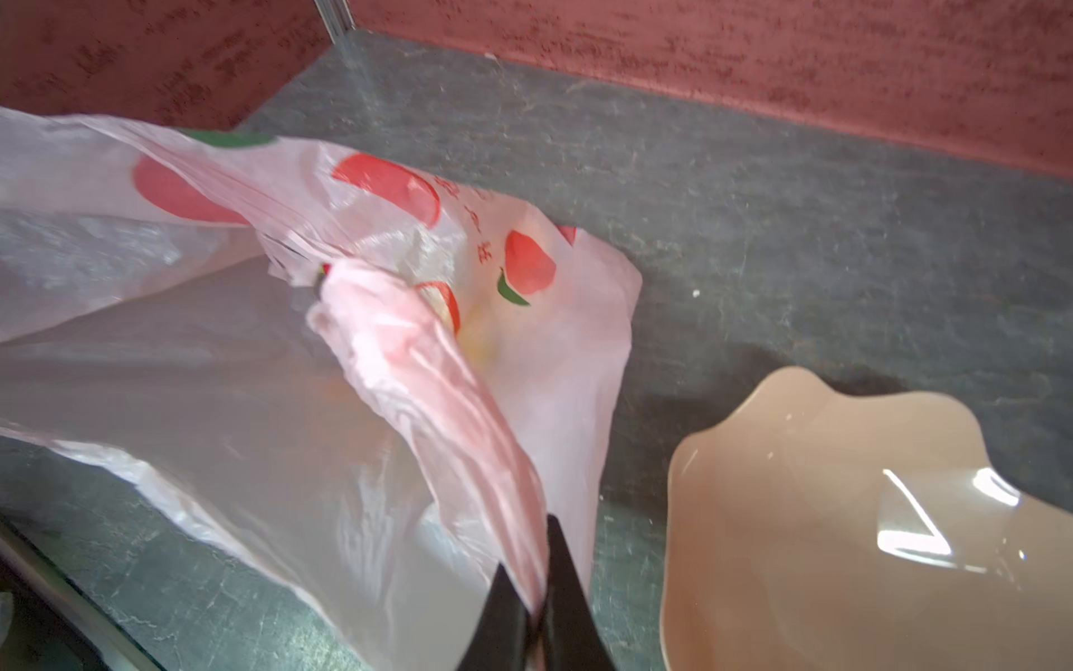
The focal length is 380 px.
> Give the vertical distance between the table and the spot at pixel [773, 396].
Approximately 6.0 cm.
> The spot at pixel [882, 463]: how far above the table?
Approximately 3.1 cm.
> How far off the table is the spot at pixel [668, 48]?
Approximately 3.9 cm.
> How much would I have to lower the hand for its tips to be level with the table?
Approximately 21.0 cm.
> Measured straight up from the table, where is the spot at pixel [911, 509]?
Approximately 2.4 cm.
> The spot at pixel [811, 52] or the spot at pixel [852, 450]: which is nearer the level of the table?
The spot at pixel [852, 450].
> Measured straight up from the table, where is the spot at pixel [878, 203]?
Approximately 0.0 cm.
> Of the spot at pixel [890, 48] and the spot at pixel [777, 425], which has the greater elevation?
The spot at pixel [890, 48].
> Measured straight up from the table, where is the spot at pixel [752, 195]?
Approximately 0.0 cm.
